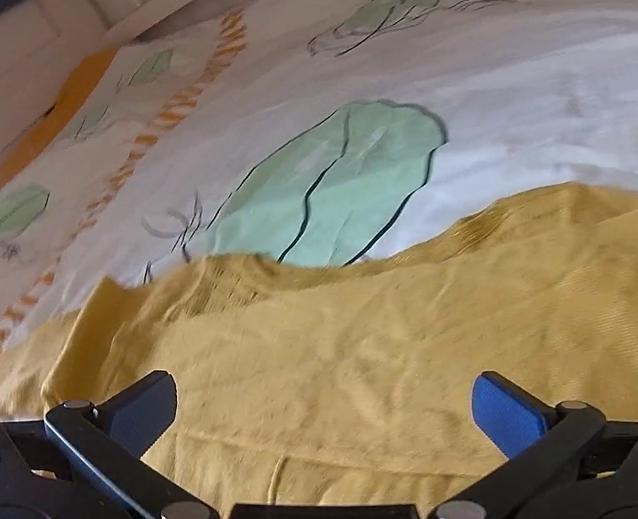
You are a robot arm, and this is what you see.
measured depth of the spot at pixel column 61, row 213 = 68.3 cm.
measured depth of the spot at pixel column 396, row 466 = 17.1 cm.
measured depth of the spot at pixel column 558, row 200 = 22.2 cm.
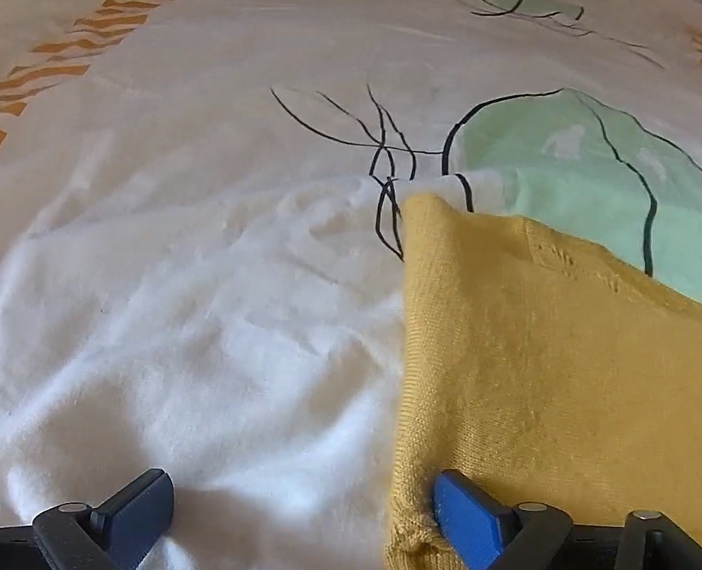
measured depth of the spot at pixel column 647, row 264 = 24.6 cm.
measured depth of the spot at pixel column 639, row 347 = 19.6 cm.
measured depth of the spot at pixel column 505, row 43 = 45.6 cm.
